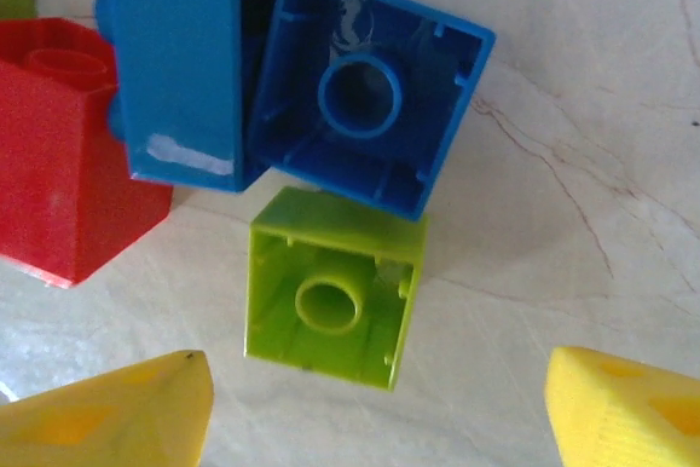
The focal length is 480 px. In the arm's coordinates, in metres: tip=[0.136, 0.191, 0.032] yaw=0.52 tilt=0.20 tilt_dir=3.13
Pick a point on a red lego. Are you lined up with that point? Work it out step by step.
Red lego: pixel (46, 178)
Where the gripper would land: (376, 373)
Offset right in the image ≈ -0.053 m
Offset up in the image ≈ 0.042 m
Image right, in the arm's axes = (cos(yaw), sin(yaw)) = (cos(0.52), sin(0.52)) = (0.868, 0.497)
Image up, in the arm's axes = (-sin(yaw), cos(yaw)) = (-0.497, 0.868)
Move = offset right × image right + offset up × image up = -0.053 × (0.868, 0.497) + 0.042 × (-0.497, 0.868) = (-0.067, 0.010) m
New position = tip + move = (0.136, 0.191) + (-0.067, 0.010) = (0.069, 0.201) m
Distance to move = √((-0.067)² + 0.010²) = 0.068 m
Lined up (within 0.02 m)? 0.068 ≥ 0.02, so no
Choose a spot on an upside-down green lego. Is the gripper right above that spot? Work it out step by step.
Upside-down green lego: pixel (334, 289)
Where the gripper would land: (376, 373)
Offset right in the image ≈ -0.010 m
Offset up in the image ≈ 0.014 m
Image right, in the arm's axes = (cos(yaw), sin(yaw)) = (cos(0.52), sin(0.52)) = (0.868, 0.497)
Image up, in the arm's axes = (-sin(yaw), cos(yaw)) = (-0.497, 0.868)
Move = offset right × image right + offset up × image up = -0.010 × (0.868, 0.497) + 0.014 × (-0.497, 0.868) = (-0.016, 0.007) m
New position = tip + move = (0.136, 0.191) + (-0.016, 0.007) = (0.120, 0.198) m
Distance to move = √((-0.016)² + 0.007²) = 0.017 m
Lined up (within 0.02 m)? 0.017 < 0.02, so yes
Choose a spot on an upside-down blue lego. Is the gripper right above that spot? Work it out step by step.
Upside-down blue lego: pixel (370, 102)
Where the gripper would land: (376, 373)
Offset right in the image ≈ -0.003 m
Offset up in the image ≈ 0.050 m
Image right, in the arm's axes = (cos(yaw), sin(yaw)) = (cos(0.52), sin(0.52)) = (0.868, 0.497)
Image up, in the arm's axes = (-sin(yaw), cos(yaw)) = (-0.497, 0.868)
Move = offset right × image right + offset up × image up = -0.003 × (0.868, 0.497) + 0.050 × (-0.497, 0.868) = (-0.027, 0.042) m
New position = tip + move = (0.136, 0.191) + (-0.027, 0.042) = (0.109, 0.233) m
Distance to move = √((-0.027)² + 0.042²) = 0.050 m
Lined up (within 0.02 m)? 0.050 ≥ 0.02, so no
